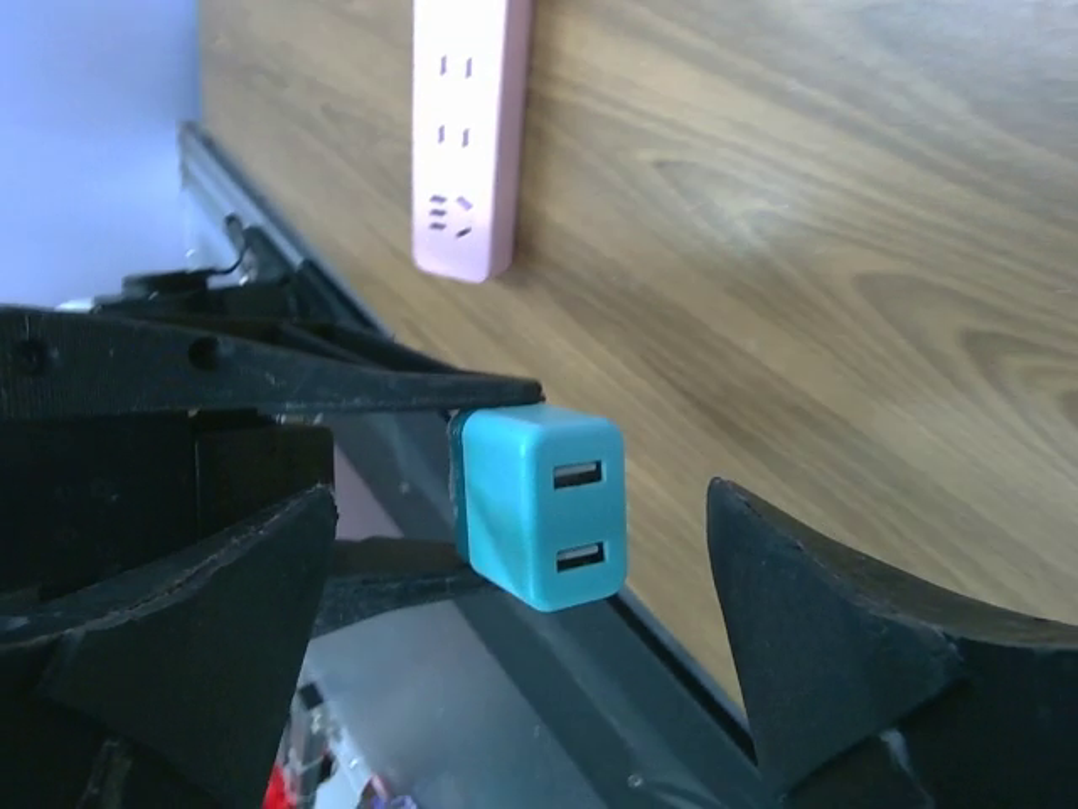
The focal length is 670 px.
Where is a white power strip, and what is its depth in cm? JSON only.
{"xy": [469, 58], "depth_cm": 27.5}
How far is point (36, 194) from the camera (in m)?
0.630
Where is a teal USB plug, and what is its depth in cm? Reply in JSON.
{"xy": [536, 467], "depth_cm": 14.1}
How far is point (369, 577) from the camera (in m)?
0.167
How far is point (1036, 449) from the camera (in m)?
0.183
